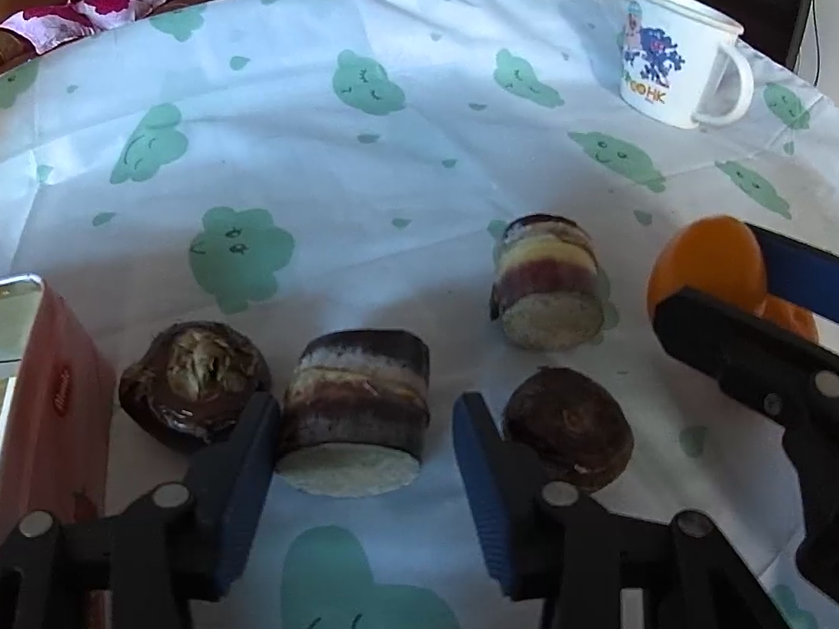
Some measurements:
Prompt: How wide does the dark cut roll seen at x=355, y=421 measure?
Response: About 0.036 meters.

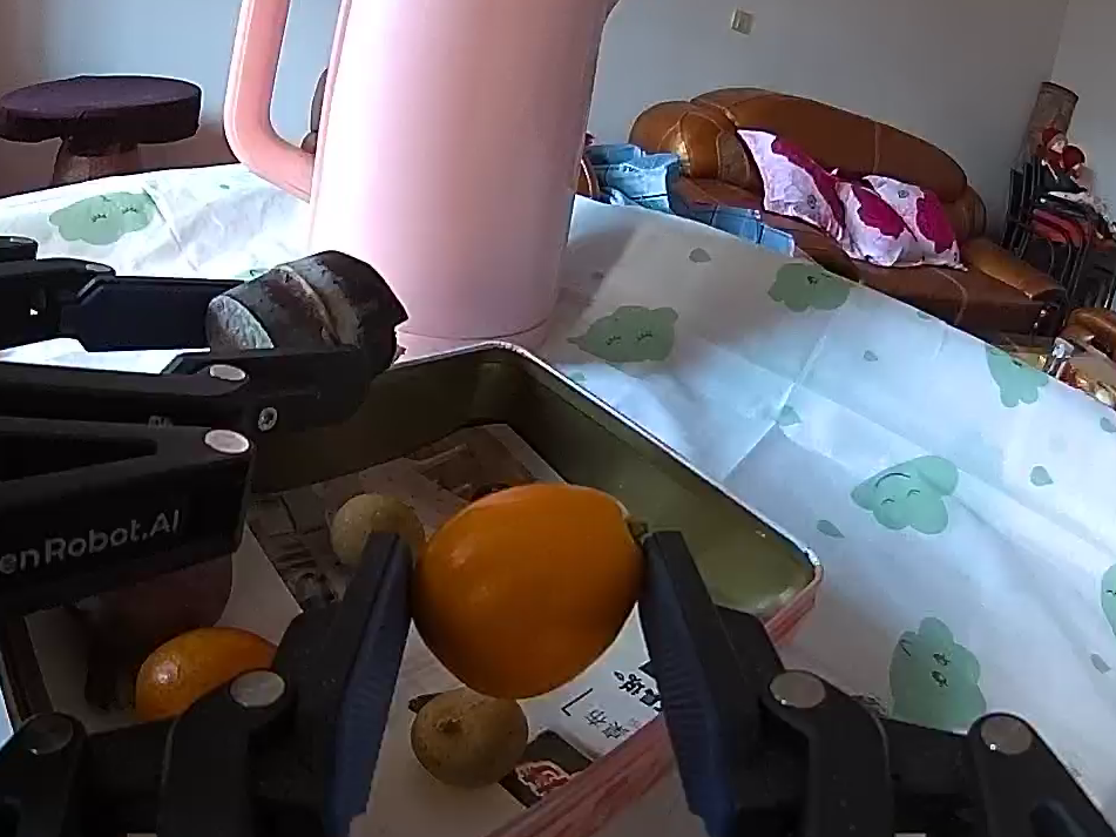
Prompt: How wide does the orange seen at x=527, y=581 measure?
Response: About 0.039 meters.

